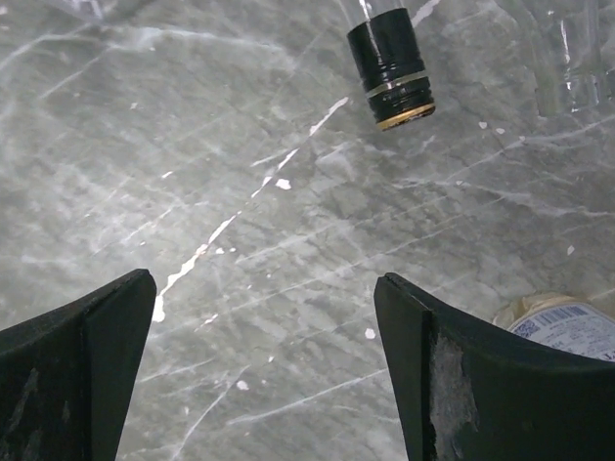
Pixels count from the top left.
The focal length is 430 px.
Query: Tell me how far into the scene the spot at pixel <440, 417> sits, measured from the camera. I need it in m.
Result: Estimated at 0.092 metres.
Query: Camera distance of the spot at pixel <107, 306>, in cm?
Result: 10.7 centimetres, roughly.
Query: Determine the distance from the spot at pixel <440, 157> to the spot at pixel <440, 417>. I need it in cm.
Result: Approximately 19.2 centimetres.
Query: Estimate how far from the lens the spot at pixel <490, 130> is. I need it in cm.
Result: It's 25.3 centimetres away.
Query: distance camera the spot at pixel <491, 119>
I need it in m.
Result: That's 0.252 metres.
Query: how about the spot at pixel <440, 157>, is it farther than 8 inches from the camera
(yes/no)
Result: yes
